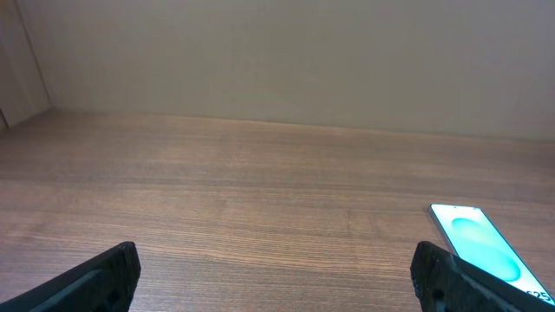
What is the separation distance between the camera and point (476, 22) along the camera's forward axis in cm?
51.4

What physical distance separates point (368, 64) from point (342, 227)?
0.361 metres

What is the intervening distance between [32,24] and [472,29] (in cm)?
87.3

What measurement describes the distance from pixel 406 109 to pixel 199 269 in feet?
1.719

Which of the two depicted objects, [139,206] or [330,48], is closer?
[139,206]

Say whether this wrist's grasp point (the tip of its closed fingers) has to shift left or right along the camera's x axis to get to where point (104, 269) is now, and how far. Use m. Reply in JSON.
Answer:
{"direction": "left", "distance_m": 0.046}

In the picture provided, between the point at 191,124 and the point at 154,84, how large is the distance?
4.86 inches

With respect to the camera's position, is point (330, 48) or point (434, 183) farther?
point (330, 48)

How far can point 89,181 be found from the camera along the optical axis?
41.9 centimetres

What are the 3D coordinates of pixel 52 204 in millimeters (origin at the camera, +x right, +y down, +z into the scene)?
(-301, 63, 372)

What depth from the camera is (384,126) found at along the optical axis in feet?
2.062

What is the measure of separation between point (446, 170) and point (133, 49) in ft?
2.146

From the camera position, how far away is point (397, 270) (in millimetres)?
300

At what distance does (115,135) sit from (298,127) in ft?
1.222

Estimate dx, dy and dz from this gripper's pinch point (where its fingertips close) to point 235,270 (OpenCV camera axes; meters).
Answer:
(-0.044, 0.086, 0.199)

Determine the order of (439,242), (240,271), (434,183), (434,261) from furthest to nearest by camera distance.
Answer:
(434,183)
(439,242)
(240,271)
(434,261)

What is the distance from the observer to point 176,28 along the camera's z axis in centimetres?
55.7

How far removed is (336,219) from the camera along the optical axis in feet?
1.207

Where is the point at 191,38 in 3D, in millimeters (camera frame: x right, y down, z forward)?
(-175, -239, 565)

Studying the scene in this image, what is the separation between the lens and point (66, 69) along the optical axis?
2.030 feet

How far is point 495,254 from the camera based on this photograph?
31.5cm

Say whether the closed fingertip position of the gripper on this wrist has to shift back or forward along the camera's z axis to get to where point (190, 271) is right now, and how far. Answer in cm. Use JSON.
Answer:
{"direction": "forward", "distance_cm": 19.7}

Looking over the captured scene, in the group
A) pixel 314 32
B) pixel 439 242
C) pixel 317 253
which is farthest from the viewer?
pixel 314 32

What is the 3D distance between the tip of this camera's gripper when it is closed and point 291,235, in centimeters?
25.5

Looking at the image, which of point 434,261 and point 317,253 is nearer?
point 434,261

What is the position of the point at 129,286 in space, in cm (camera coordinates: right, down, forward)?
(-4.7, 4.1, 8.9)

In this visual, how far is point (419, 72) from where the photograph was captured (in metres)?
0.566
